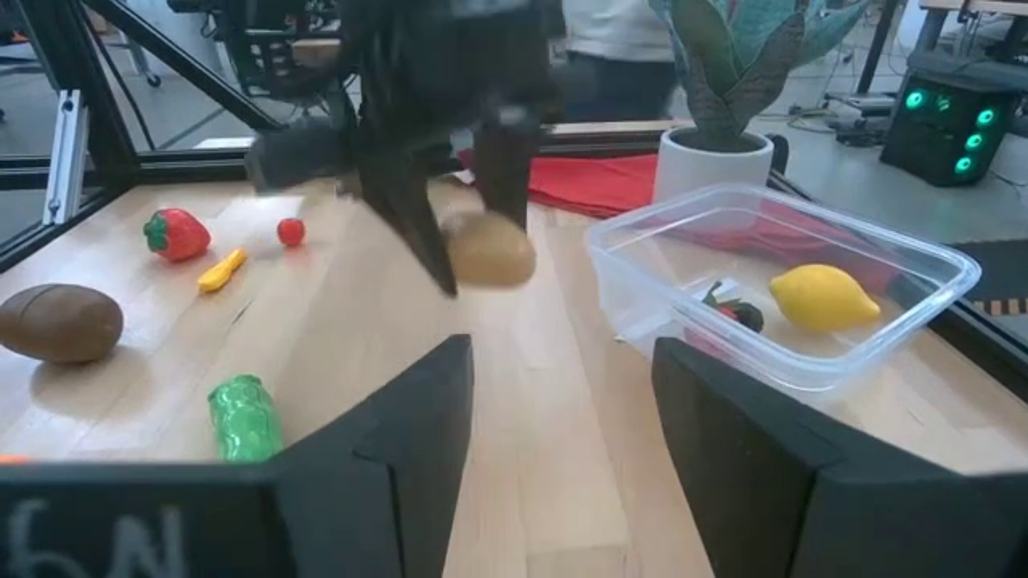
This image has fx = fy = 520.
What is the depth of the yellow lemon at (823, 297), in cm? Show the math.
Physical size ≈ 4.6 cm
Edges: (818, 264), (830, 333)
Apparent size = √((830 − 818)² + (333 − 264)²) = 70 px
Depth = focal length × physical size / apparent size = 520 × 4.6 / 70 = 34.2 cm
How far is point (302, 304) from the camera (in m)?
0.395
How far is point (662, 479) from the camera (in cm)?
25.8
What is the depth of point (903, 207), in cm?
244.2
